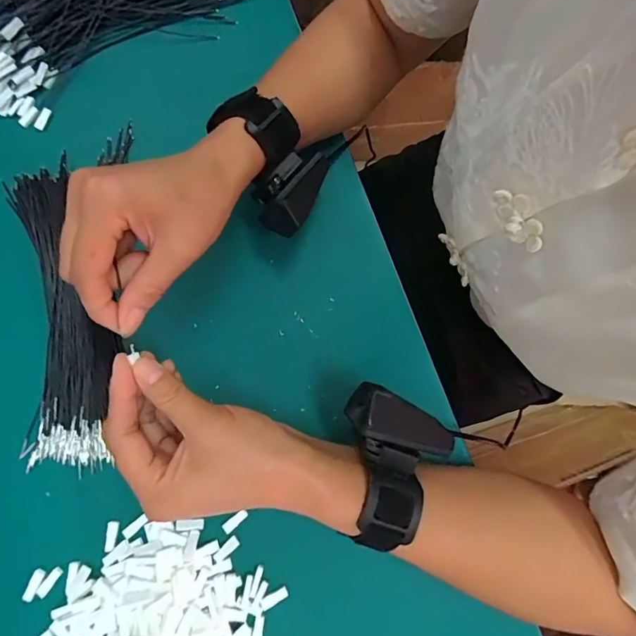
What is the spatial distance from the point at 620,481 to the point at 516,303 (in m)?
0.120

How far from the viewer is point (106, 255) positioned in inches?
8.81

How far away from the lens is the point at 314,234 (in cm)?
37.1

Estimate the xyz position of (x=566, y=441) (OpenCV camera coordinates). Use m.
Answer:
(0.442, 0.217, 0.823)

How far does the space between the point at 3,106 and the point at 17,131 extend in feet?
0.076

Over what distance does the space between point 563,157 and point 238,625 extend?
1.174 ft

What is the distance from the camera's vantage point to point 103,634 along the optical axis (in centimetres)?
31.1

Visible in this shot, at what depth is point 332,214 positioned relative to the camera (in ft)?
1.216

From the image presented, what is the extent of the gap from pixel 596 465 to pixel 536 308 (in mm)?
583

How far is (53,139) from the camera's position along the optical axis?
14.69 inches

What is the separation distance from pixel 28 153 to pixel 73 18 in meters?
0.125

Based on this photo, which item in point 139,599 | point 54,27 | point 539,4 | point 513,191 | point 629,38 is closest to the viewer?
point 629,38

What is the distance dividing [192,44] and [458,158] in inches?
10.54

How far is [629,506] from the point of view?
0.856 feet

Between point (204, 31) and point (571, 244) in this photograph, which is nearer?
point (571, 244)

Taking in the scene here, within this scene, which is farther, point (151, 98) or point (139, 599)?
point (151, 98)

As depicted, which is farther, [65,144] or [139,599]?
[65,144]

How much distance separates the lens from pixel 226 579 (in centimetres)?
32.1

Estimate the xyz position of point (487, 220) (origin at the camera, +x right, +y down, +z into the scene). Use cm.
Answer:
(11.0, -6.5, 28.8)

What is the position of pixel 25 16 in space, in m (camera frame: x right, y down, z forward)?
(-0.245, -0.253, 0.343)

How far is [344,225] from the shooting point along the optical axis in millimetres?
375

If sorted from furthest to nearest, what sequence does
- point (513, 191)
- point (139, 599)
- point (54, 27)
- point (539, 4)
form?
1. point (54, 27)
2. point (139, 599)
3. point (513, 191)
4. point (539, 4)

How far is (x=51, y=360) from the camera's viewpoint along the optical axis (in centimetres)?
33.2
